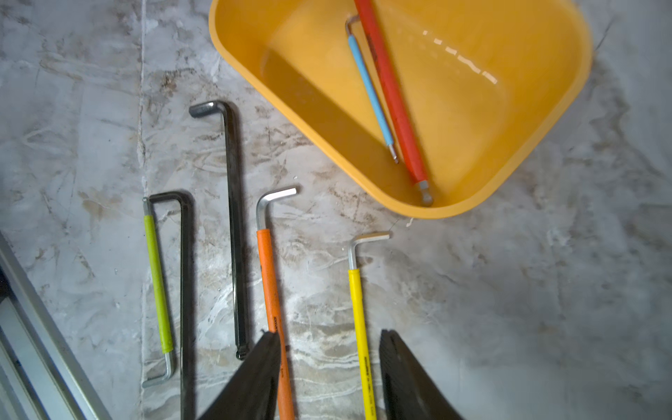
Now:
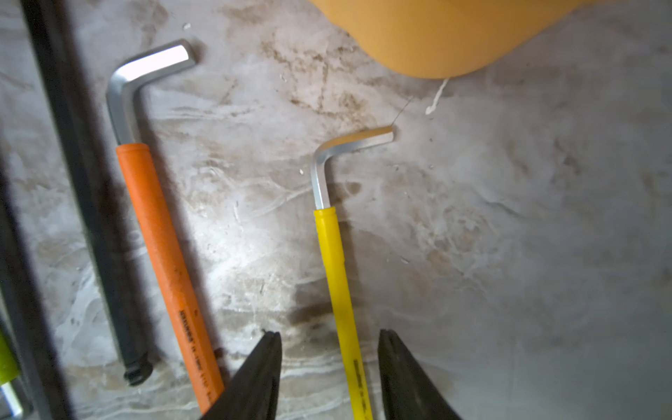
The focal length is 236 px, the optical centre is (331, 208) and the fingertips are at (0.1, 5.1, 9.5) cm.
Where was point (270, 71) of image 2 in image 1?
[331, 200]
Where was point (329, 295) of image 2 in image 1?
[353, 318]
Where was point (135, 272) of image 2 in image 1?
[249, 294]
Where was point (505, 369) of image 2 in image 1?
[455, 377]
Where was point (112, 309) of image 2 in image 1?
[238, 313]
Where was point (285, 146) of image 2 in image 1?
[335, 235]
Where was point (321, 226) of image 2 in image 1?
[351, 278]
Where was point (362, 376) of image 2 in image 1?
[369, 369]
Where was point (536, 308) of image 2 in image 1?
[470, 339]
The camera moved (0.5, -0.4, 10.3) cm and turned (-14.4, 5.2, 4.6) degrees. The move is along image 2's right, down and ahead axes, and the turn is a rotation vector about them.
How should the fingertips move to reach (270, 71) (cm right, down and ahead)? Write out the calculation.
Same point in image 1: (331, 200)
Lens distortion: small, but non-square pixels can throw off triangulation
Estimated depth ≈ 10.1 cm
Right of the camera ≈ -2.6 cm
Down from the camera ≈ -5.4 cm
From the fingertips = (right, down, depth) - fingertips = (-2.6, -5.4, 10.1) - (0.1, 5.1, 9.5) = (-2.7, -10.5, 0.6) cm
Would closing now pinch that exact spot? no
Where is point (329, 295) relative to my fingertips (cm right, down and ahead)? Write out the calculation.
Same point in image 1: (353, 318)
Lens distortion: small, but non-square pixels can throw off triangulation
Estimated depth ≈ 10.8 cm
Right of the camera ≈ -0.1 cm
Down from the camera ≈ 3.7 cm
From the fingertips = (right, down, depth) - fingertips = (-0.1, 3.7, 10.8) - (0.1, 5.1, 9.5) = (-0.2, -1.4, 1.3) cm
Would closing now pinch that exact spot? no
